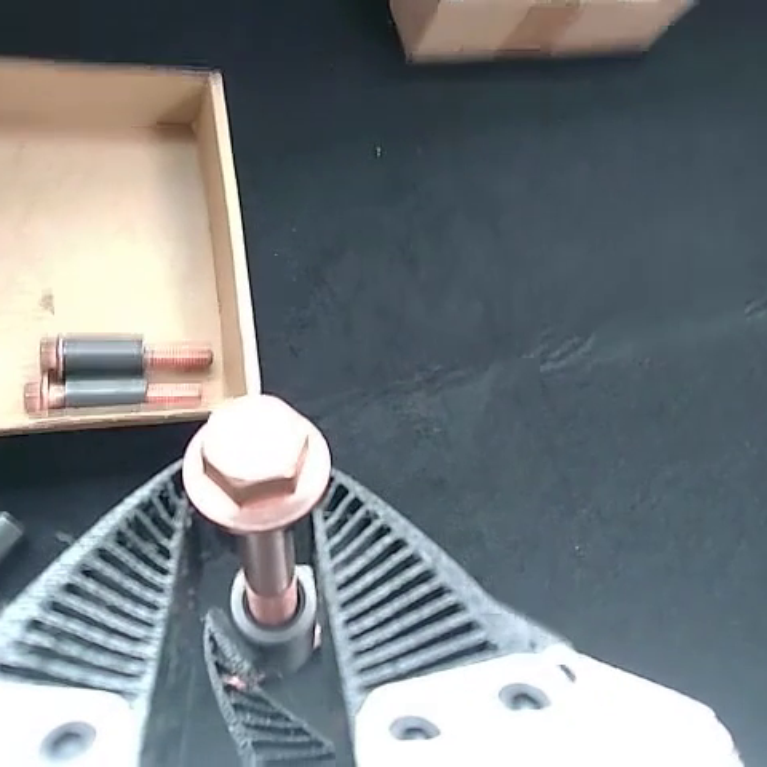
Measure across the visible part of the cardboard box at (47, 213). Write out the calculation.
Actual span ≈ 15.1 cm
Edges: (45, 63), (50, 429)
Apparent span = √((50 − 45)² + (429 − 63)²) = 366 px
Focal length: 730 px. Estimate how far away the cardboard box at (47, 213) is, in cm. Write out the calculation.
Depth = focal length × actual span / apparent span = 730 × 15.1 / 366 = 30.1 cm
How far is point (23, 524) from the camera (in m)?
0.294
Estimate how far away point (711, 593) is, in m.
0.373
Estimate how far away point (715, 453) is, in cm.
38.8
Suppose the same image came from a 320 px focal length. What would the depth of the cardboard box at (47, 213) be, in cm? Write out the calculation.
Depth = focal length × actual span / apparent span = 320 × 15.1 / 366 = 13.2 cm
